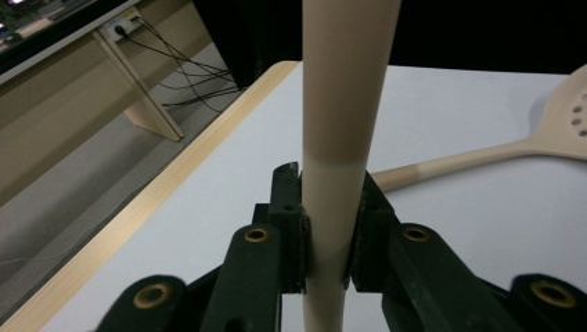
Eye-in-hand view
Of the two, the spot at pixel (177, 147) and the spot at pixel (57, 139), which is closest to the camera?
spot at pixel (57, 139)
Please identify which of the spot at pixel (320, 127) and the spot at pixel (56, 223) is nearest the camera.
spot at pixel (320, 127)
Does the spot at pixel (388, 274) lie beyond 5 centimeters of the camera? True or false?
true
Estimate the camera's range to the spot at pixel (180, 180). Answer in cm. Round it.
43
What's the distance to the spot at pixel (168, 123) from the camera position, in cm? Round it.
160
